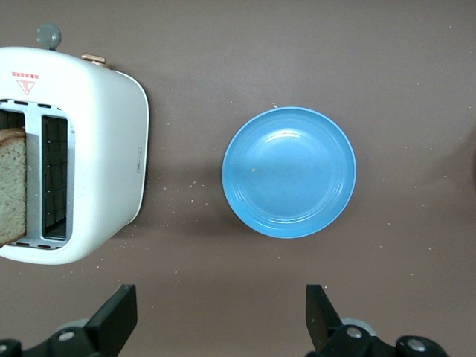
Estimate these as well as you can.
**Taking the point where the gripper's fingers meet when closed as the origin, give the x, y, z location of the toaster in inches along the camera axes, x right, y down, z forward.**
(-5.6, -5.1, 4.4)

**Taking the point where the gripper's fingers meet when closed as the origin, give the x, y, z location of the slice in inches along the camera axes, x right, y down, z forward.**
(-8.0, -4.1, 4.1)

